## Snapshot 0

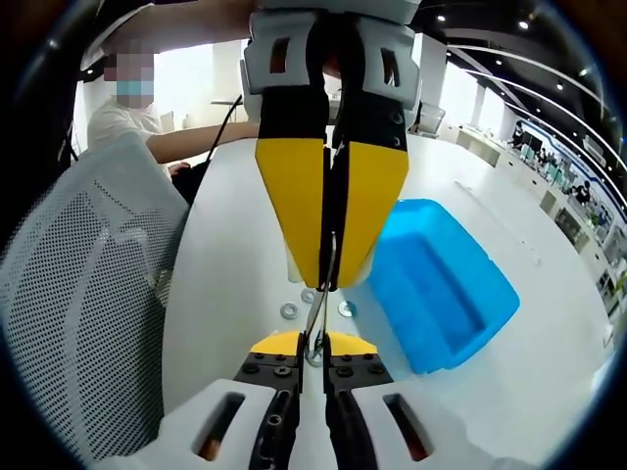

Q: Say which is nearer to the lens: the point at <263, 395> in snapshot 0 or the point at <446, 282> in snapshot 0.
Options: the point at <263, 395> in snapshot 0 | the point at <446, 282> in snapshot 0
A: the point at <263, 395> in snapshot 0
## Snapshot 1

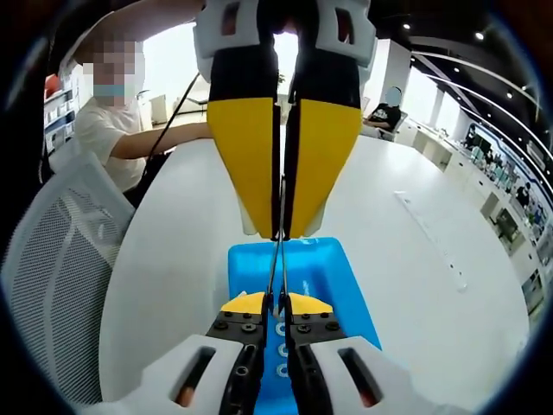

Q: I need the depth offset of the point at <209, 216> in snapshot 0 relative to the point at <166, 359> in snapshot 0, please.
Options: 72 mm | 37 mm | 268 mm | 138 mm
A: 138 mm
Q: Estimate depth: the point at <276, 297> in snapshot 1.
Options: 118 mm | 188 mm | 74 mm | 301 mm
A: 188 mm
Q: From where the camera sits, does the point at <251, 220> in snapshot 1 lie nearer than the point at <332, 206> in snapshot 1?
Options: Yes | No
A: Yes
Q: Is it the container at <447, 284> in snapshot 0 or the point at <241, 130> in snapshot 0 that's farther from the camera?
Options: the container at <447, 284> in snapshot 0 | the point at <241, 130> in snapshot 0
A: the point at <241, 130> in snapshot 0
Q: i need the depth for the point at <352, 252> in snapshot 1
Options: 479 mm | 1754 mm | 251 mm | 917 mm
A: 251 mm
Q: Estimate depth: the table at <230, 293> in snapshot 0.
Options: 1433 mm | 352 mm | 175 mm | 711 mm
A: 175 mm
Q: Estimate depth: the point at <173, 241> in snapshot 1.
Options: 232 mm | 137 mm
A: 232 mm
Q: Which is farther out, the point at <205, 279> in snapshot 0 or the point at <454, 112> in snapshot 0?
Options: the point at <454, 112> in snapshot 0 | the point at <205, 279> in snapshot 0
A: the point at <454, 112> in snapshot 0
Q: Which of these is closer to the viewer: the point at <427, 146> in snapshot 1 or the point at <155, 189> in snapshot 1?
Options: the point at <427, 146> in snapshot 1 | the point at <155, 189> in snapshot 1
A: the point at <155, 189> in snapshot 1
